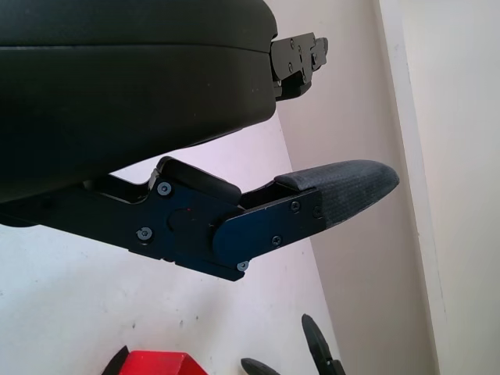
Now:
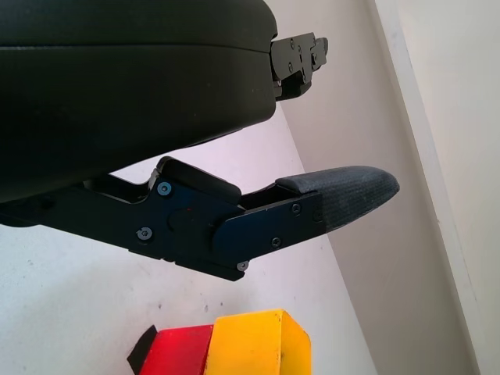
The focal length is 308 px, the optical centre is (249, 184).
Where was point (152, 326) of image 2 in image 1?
[124, 347]
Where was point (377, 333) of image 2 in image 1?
[349, 335]
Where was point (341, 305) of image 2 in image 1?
[317, 308]
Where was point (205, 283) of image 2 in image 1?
[182, 298]
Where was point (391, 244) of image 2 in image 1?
[371, 252]
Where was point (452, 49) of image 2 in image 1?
[451, 67]
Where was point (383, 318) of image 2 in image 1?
[356, 321]
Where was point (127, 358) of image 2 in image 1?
out of view
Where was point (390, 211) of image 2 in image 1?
[373, 220]
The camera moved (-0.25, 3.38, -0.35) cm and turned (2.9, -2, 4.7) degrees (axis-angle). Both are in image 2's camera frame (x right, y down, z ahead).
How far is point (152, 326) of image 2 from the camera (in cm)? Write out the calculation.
In image 1: (124, 347)
Lens distortion: small
Without the rotation = (124, 347) rotated by (-2.9, 2, -4.7) degrees = (147, 375)
Shift in y = 375 − 326 = 49 px
Pixels from centre = 375 − 184 = 191 px
Depth = (focal length × move down − pixels from centre × move ahead) / shift = (308 × 3.38 − 191 × (-0.35)) / 49 = (1041.04 − (-66.85)) / 49 = 1107.89 / 49 = 22.6 cm
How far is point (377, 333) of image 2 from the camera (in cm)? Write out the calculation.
In image 1: (349, 335)
Lens distortion: small
Without the rotation = (349, 335) rotated by (-2.9, 2, -4.7) degrees = (377, 347)
Shift in y = 347 − 333 = 14 px
Pixels from centre = 347 − 184 = 163 px
Depth = (focal length × move down − pixels from centre × move ahead) / shift = (308 × 3.38 − 163 × (-0.35)) / 14 = (1041.04 − (-57.05)) / 14 = 1098.09 / 14 = 78.4 cm
